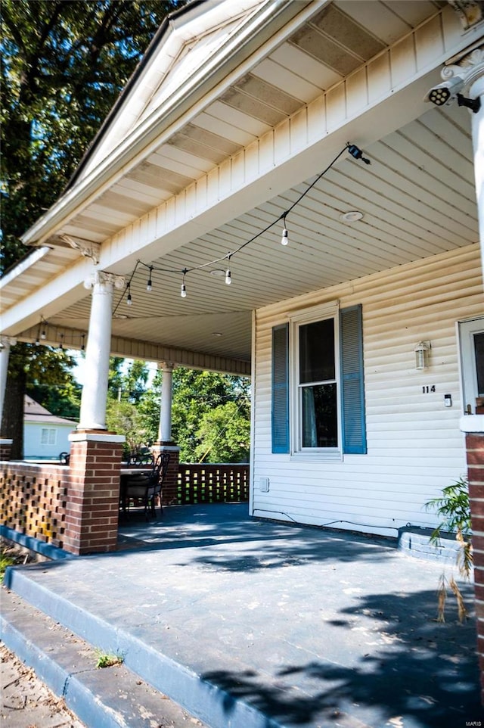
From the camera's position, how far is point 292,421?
21.3ft

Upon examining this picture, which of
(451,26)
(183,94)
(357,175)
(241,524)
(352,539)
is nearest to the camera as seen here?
(451,26)

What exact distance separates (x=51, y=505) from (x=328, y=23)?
4.75 metres

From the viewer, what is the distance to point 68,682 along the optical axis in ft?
7.67

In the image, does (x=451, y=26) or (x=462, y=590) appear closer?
(x=451, y=26)

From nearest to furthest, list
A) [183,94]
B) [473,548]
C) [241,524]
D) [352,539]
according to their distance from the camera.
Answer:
[473,548] → [183,94] → [352,539] → [241,524]

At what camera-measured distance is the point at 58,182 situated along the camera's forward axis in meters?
10.1

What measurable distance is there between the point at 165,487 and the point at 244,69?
7.66 metres

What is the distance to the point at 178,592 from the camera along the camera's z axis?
3223 mm

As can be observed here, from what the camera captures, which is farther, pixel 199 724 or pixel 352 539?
pixel 352 539

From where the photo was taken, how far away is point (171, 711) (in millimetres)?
2029

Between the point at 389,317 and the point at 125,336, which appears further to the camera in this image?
the point at 125,336

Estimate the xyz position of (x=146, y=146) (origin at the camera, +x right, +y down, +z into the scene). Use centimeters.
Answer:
(-70, -160, 359)

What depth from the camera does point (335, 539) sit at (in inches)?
203

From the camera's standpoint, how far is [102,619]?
2742mm

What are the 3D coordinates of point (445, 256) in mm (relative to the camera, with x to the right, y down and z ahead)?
(2125, -1120, 5109)

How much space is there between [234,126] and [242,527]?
4.57 metres

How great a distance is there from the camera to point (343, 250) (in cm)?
510

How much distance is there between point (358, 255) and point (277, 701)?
4.33 m

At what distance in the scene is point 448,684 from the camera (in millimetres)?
1956

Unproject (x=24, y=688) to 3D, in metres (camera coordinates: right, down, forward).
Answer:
(-1.14, 1.70, 2.56)

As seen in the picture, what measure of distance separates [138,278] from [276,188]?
2825 millimetres

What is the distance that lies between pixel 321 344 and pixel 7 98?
28.0 ft
